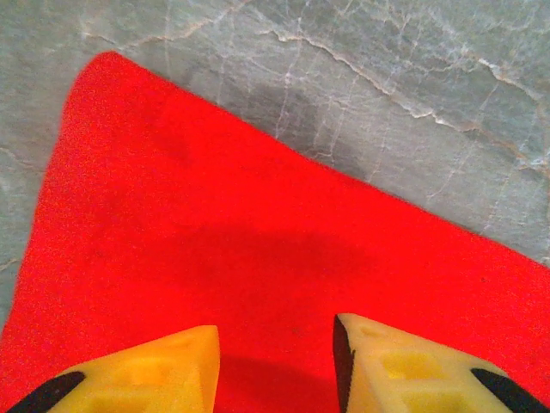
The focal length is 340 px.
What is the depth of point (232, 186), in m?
0.112
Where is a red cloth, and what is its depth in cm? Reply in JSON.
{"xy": [180, 221], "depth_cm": 11.5}
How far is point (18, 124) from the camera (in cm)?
11.0
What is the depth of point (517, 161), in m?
0.113
